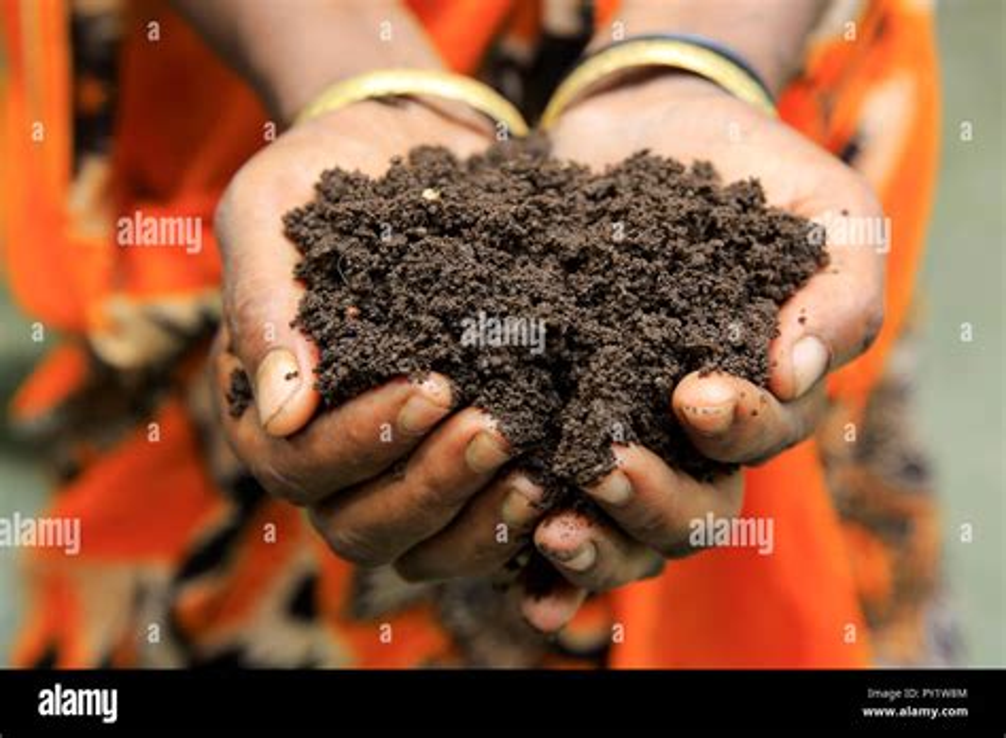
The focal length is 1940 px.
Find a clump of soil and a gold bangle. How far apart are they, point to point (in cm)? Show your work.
Clump of soil: at (548, 276), depth ≈ 51.0 cm
Gold bangle: at (419, 88), depth ≈ 58.3 cm
Gap in the image plane ≈ 7.1 cm
Depth gap = 58.3 − 51.0 = 7.3 cm
Straight-line distance = √(gap in the image plane² + depth gap²) = √(7.1² + 7.3²) = 10.2 cm
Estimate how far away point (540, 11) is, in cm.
63.0
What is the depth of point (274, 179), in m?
0.545
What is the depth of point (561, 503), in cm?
50.9
